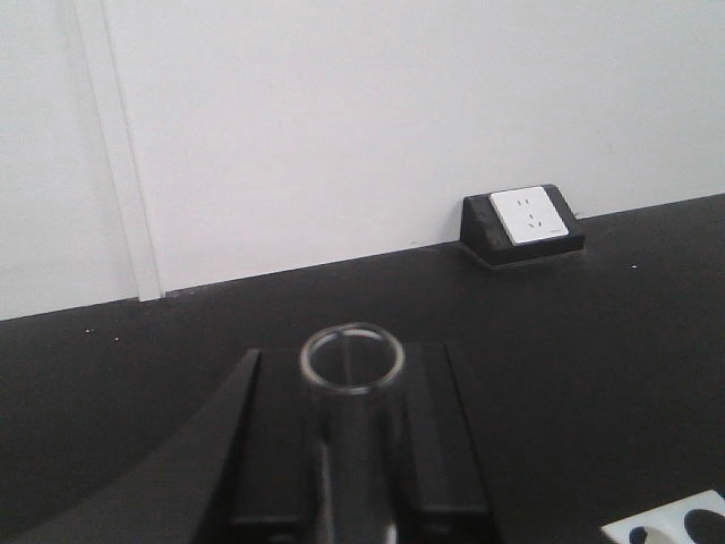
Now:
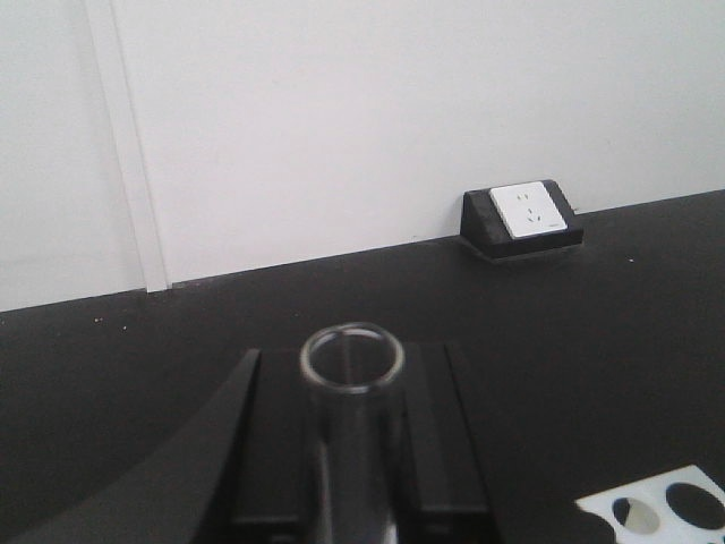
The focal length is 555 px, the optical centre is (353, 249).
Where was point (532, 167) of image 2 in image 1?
[533, 171]
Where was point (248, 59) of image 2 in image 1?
[244, 62]
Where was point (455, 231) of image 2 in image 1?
[455, 237]
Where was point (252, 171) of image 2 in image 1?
[247, 177]
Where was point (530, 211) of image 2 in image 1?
[531, 216]
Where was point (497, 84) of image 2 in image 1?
[498, 87]
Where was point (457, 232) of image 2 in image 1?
[456, 238]
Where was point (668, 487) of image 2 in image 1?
[687, 515]
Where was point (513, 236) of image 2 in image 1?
[514, 242]
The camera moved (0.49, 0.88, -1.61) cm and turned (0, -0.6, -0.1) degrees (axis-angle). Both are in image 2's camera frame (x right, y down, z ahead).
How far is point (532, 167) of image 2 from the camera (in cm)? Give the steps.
Same point in image 1: (533, 171)
Lens distortion: small
Without the rotation = (533, 171) rotated by (0, 0.6, 0.1) degrees = (540, 171)
Parallax in x = 540 - 532 = 8 px, too small to triangulate
Depth: about 83.4 cm
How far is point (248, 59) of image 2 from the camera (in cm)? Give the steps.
Same point in image 1: (244, 62)
Lens distortion: small
Without the rotation = (244, 62) rotated by (0, 0.6, 0.1) degrees = (250, 62)
Parallax in y = 62 - 59 = 3 px, too small to triangulate
Depth: about 64.0 cm
